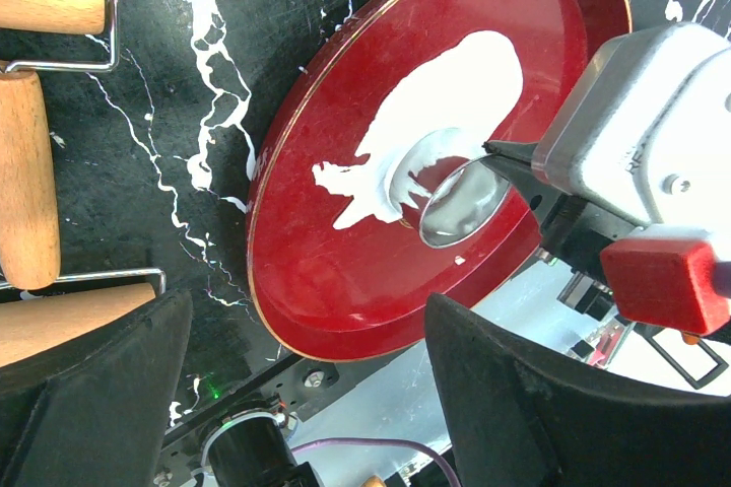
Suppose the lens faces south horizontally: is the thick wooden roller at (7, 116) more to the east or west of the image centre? east
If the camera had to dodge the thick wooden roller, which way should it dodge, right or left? right
